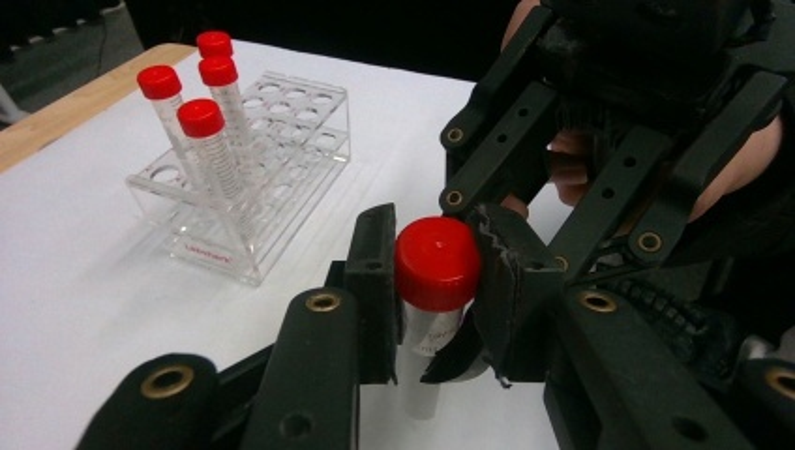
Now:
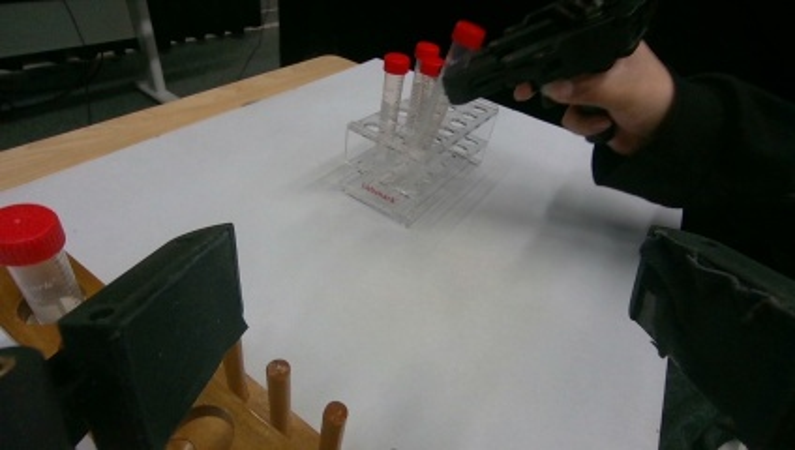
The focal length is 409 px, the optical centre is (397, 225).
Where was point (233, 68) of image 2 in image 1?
[99, 64]
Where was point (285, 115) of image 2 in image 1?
[91, 155]
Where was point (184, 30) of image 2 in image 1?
[24, 30]
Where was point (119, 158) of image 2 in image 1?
out of view
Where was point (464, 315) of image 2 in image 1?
hidden
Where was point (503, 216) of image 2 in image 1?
hidden
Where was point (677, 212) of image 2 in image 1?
hidden
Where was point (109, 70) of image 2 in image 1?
out of view
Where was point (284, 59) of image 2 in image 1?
[147, 43]
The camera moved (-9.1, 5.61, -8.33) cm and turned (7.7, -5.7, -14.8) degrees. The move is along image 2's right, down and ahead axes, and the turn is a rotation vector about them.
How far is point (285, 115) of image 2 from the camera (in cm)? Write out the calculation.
Same point in image 1: (91, 155)
Lens distortion: small
With the camera's turn undone = (91, 155) rotated by (-7.7, 5.7, 14.8) degrees = (175, 149)
Disparity in x = 175 - 285 = -110 px
Pixels from centre = 175 - 397 = -222 px
Depth = (focal length · move right - pixels from centre · move ahead) / disparity = (409 · (-9.1) - (-222) · (-8.33)) / (-110) = (-3721.9 - 1849.26) / (-110) = -5571.16 / (-110) = 50.6 cm
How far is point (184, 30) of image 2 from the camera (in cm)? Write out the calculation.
Same point in image 1: (24, 30)
Lens distortion: small
With the camera's turn undone = (24, 30) rotated by (-7.7, 5.7, 14.8) degrees = (158, 34)
Disparity in x = 158 - 184 = -26 px
Pixels from centre = 158 - 397 = -239 px
Depth = (focal length · move right - pixels from centre · move ahead) / disparity = (409 · (-9.1) - (-239) · (-8.33)) / (-26) = (-3721.9 - 1990.87) / (-26) = -5712.77 / (-26) = 219.7 cm
